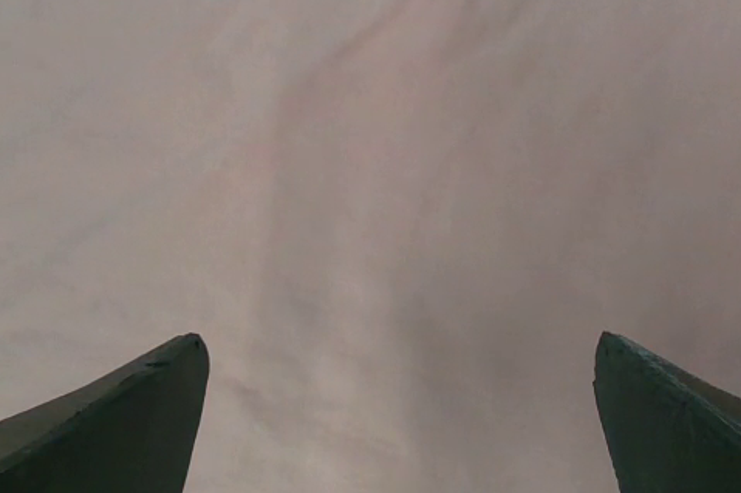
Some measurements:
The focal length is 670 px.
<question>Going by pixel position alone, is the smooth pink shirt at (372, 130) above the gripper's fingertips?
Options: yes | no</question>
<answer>yes</answer>
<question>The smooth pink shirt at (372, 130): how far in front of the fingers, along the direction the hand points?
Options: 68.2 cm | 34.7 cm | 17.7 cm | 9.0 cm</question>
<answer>9.0 cm</answer>
